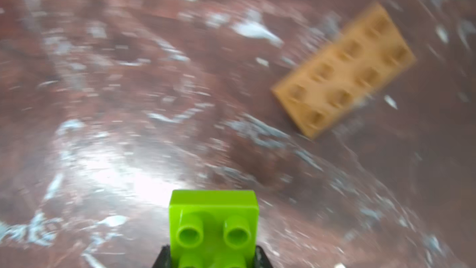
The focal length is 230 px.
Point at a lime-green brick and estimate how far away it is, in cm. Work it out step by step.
Position in the image: (212, 217)
Edge pixels: (172, 261), (253, 261)
Apparent size = 253 - 172 = 81 px
Actual size: about 3.0 cm
Depth = focal length * actual size / apparent size = 230 * 3.0 / 81 = 8.5 cm
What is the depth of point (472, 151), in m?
0.128
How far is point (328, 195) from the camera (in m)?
0.137
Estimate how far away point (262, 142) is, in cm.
13.5
